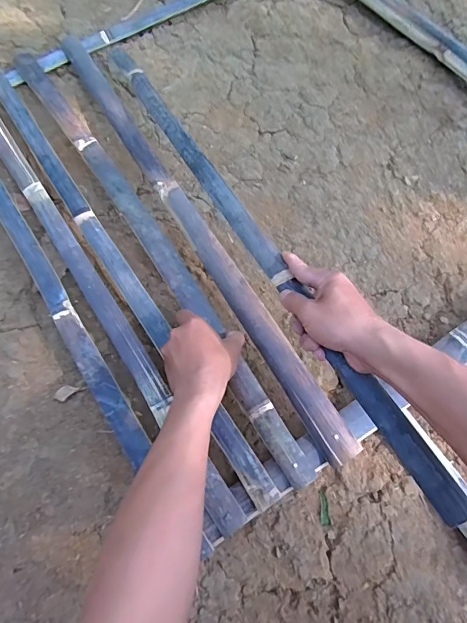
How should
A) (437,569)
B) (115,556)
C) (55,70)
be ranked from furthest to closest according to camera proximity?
(55,70), (437,569), (115,556)

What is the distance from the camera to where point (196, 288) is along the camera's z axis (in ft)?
1.876

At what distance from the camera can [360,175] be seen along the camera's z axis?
27.73 inches

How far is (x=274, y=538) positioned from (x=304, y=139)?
0.647 m

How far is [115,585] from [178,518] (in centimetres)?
6.3

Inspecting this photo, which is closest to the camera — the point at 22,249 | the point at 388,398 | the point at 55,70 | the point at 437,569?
the point at 388,398

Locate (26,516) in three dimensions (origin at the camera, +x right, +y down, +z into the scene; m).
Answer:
(-0.261, 0.257, 0.504)

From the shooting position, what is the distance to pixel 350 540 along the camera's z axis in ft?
1.581

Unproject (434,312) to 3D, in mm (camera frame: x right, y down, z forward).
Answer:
(301, 2, 602)

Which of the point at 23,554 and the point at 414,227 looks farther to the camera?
the point at 414,227

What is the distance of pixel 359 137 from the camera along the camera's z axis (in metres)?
0.737

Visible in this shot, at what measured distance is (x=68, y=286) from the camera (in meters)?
0.619

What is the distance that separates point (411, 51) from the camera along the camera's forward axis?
0.806 meters

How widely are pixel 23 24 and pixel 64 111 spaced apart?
0.306 meters

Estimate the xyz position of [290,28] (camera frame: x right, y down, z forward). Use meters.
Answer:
(0.120, -0.597, 0.847)

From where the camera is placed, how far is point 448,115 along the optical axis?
74.2 cm

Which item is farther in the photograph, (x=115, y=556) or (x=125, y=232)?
(x=125, y=232)

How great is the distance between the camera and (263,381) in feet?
1.830

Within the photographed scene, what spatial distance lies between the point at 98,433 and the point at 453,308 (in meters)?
0.543

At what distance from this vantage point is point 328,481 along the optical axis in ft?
1.661

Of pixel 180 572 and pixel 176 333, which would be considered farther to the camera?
pixel 176 333

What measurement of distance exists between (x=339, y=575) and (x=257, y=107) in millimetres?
766

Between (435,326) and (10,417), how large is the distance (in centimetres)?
61.9
